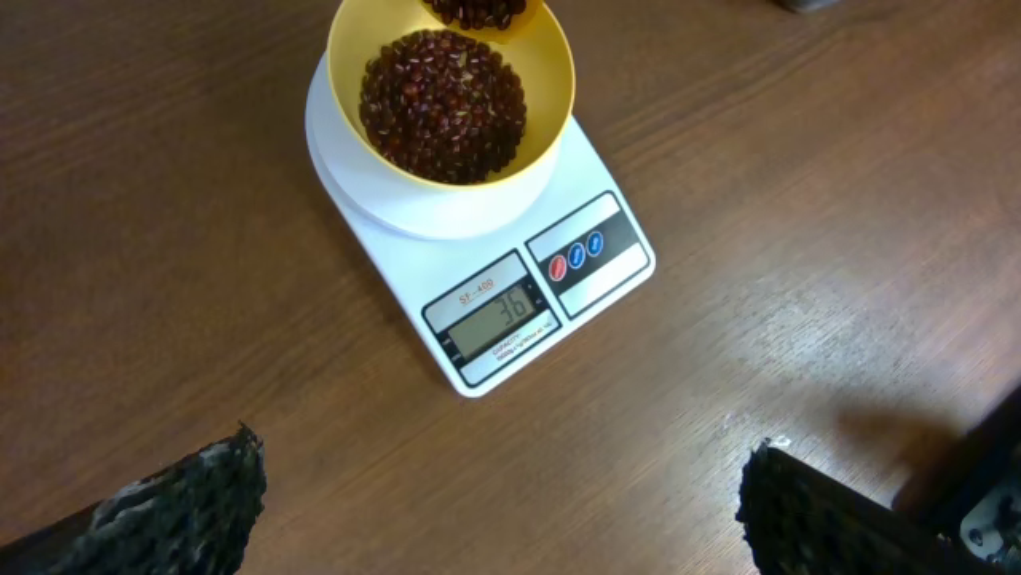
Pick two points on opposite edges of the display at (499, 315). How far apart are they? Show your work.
Actual size: about 5.1 cm
Opposite edges: (455, 344), (527, 297)
Size in the image = sqrt((527 - 455)^2 + (344 - 297)^2) = 86 px
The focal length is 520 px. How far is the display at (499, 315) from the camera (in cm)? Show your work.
Distance from the camera = focal length * actual size / size in the image = 520 * 5.1 / 86 = 30.8 cm
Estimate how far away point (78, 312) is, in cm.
27.7
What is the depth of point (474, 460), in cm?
31.3
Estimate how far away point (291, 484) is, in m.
0.290
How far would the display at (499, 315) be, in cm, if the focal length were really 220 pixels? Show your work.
Distance from the camera = focal length * actual size / size in the image = 220 * 5.1 / 86 = 13.0 cm
